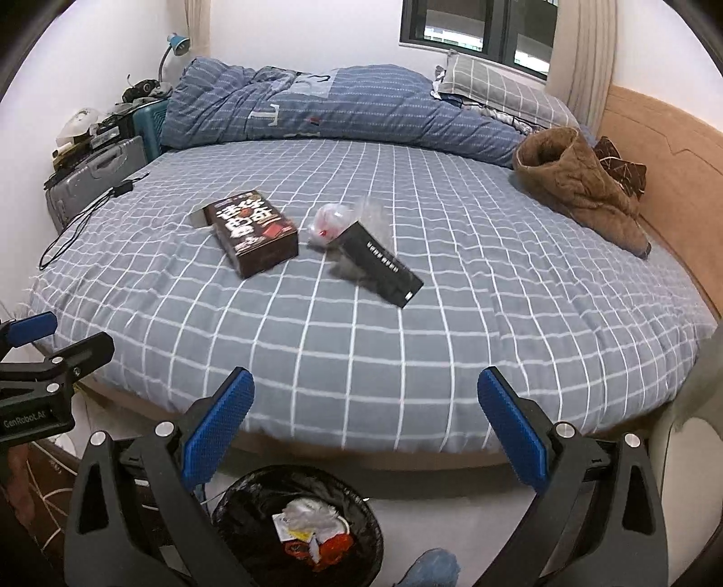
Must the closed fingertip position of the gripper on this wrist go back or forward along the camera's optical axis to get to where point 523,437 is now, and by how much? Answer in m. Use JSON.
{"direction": "back", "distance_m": 0.062}

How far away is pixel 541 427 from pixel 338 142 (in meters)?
1.027

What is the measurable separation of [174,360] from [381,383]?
8.79 inches

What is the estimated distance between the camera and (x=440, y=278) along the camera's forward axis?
359 mm

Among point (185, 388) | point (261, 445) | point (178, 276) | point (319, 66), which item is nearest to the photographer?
point (185, 388)

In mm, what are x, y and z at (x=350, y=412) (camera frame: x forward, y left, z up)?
(239, 16, -108)

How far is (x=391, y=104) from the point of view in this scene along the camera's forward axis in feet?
2.621

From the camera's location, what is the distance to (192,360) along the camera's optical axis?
247 mm

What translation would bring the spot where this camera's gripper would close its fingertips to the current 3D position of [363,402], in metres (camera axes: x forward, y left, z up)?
(0.112, 0.005, -0.061)

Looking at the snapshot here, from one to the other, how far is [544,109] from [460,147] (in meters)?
0.442

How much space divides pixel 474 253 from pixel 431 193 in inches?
9.47

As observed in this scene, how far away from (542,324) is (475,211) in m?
0.301

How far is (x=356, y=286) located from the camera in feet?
1.098

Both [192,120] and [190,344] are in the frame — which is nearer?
[190,344]

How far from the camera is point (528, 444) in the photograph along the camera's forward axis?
0.063 metres

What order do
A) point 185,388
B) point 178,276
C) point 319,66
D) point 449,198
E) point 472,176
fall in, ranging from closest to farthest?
point 185,388, point 178,276, point 449,198, point 472,176, point 319,66

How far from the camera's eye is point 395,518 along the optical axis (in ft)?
1.688

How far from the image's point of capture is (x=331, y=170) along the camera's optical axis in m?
0.662

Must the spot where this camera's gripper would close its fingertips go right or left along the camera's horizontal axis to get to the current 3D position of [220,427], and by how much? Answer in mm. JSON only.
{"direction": "left", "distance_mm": 51}

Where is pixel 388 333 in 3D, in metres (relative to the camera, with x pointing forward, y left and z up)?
(0.283, -0.021, -0.039)

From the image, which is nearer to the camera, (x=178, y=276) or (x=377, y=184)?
(x=178, y=276)

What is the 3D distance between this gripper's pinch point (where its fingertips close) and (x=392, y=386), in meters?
0.130

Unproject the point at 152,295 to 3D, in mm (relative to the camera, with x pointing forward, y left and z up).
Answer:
(288, 286, -1)

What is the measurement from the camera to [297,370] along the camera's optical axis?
0.251m

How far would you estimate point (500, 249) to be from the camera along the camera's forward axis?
431mm

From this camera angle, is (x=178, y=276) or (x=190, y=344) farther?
(x=178, y=276)

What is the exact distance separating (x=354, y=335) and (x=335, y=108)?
0.873m
